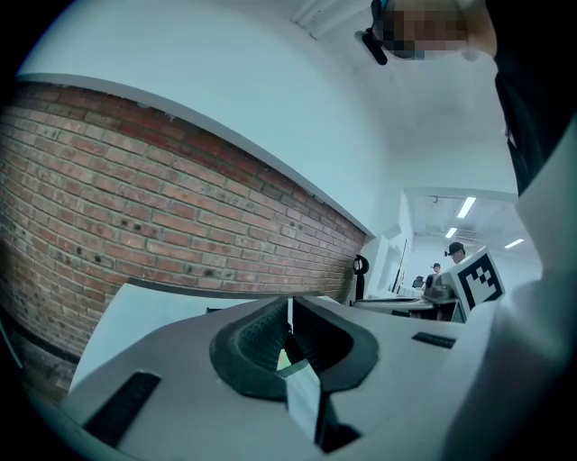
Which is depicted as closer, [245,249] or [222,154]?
[222,154]

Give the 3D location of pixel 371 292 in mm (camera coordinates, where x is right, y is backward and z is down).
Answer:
(1005, -1429, 764)

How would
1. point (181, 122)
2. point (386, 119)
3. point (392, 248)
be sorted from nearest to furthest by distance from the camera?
1. point (181, 122)
2. point (386, 119)
3. point (392, 248)

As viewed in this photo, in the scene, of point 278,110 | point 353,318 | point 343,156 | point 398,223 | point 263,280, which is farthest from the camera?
point 398,223

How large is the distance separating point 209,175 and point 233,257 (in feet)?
1.263

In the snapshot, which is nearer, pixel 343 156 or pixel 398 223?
pixel 343 156

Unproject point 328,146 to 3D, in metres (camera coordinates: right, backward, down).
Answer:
(0.235, -0.727, -0.504)

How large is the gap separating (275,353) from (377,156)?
176.3 centimetres

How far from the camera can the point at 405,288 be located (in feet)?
8.867

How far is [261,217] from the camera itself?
682 millimetres

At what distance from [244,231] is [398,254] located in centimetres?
269.0

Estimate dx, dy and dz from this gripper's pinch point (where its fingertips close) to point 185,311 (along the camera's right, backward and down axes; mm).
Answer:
(-365, -247, 226)

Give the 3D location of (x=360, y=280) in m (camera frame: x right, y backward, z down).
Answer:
(0.605, -1.051, 0.435)

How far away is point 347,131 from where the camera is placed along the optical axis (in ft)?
2.767

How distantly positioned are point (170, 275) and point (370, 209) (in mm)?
1539

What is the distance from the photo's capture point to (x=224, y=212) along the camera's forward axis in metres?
0.566

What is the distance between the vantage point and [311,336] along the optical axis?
80mm

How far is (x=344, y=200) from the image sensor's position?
34.97 inches

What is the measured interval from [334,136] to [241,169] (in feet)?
2.092

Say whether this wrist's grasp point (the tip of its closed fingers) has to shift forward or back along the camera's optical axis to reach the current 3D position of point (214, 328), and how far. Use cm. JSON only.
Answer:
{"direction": "back", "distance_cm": 5.1}

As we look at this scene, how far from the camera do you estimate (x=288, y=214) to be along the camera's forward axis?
787mm

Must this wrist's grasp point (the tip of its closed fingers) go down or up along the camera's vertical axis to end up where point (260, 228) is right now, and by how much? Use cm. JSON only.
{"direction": "up", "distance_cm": 6.2}

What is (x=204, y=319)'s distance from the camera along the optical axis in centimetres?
6.5

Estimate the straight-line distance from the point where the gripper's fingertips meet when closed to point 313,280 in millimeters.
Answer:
967

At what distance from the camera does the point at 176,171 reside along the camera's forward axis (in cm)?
42.1

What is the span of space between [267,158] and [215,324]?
629mm

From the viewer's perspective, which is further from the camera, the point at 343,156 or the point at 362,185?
the point at 362,185
